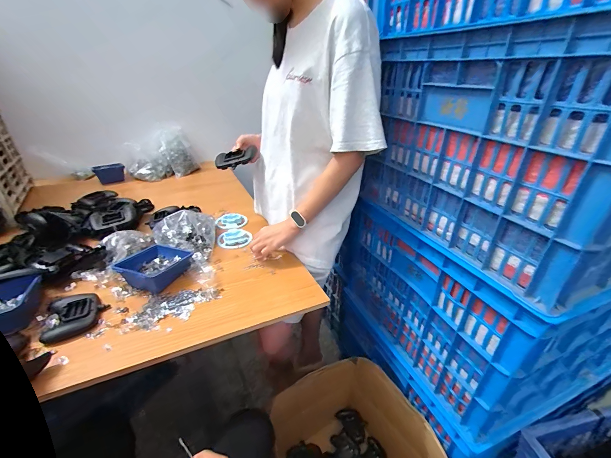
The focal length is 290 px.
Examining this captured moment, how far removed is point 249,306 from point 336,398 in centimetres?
66.8

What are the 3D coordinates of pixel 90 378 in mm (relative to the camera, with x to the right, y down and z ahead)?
(-360, 249, 477)

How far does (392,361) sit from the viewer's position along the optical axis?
91.6cm

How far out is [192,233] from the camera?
2.602ft

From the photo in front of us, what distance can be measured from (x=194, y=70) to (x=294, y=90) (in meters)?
0.679

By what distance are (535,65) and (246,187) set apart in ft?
2.522

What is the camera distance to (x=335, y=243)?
77.0cm

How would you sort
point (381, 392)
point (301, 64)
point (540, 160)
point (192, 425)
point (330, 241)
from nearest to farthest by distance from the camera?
point (540, 160)
point (301, 64)
point (330, 241)
point (381, 392)
point (192, 425)

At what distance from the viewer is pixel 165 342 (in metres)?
0.542

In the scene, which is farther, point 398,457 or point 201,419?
point 201,419

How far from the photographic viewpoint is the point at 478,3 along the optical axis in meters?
0.489

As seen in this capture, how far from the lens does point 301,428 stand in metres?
1.037

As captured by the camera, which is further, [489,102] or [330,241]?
[330,241]

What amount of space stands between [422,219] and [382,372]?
56.0 cm

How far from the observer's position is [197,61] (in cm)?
106.4

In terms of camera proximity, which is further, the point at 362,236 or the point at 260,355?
the point at 260,355

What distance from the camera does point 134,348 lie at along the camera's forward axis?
528 millimetres

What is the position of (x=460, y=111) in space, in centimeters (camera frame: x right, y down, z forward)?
(30.7, -23.3, 56.8)

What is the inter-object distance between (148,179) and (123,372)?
0.969m

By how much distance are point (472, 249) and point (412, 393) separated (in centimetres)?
55.5

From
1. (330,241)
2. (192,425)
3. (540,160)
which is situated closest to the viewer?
(540,160)

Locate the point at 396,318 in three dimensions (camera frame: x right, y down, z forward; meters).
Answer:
(0.283, 0.277, 0.888)

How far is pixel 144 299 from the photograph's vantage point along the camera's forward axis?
637 mm
